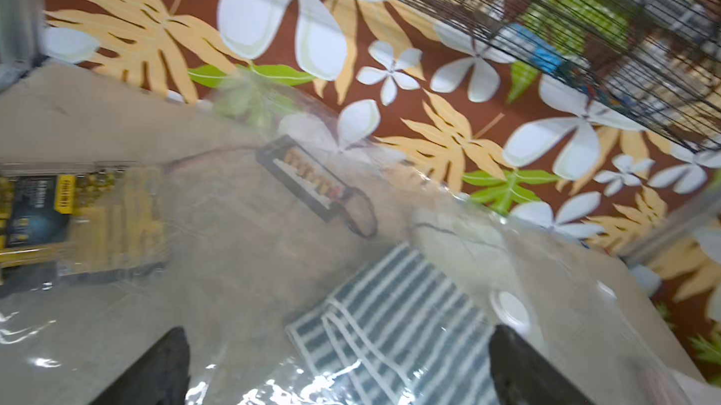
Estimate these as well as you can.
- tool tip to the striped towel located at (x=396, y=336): 27.9 centimeters
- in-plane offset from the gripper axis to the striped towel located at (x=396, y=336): right by 5.2 centimeters and down by 22.0 centimeters
